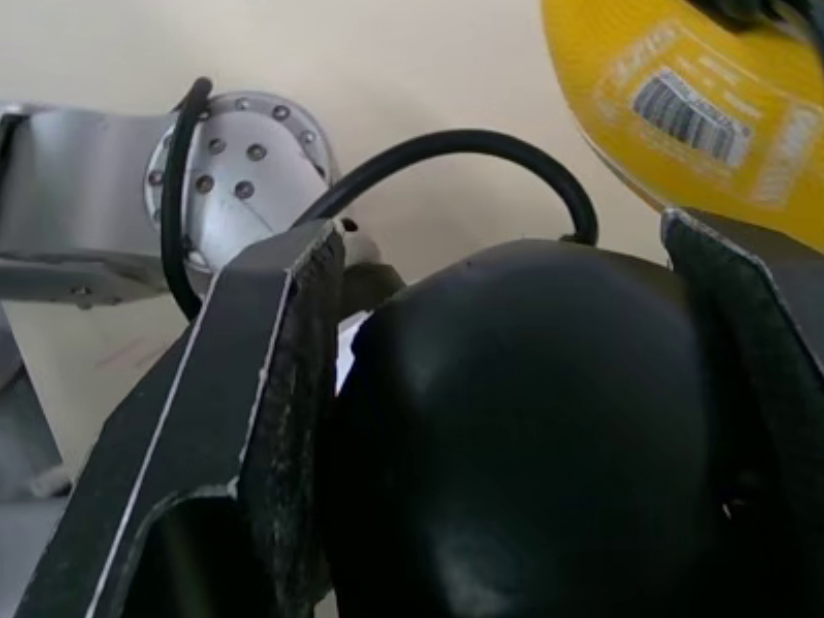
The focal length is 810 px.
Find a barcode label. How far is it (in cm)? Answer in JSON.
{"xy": [666, 100], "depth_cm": 21.1}
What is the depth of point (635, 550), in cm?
6.5
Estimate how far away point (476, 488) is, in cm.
6.9
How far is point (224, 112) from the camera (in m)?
0.258
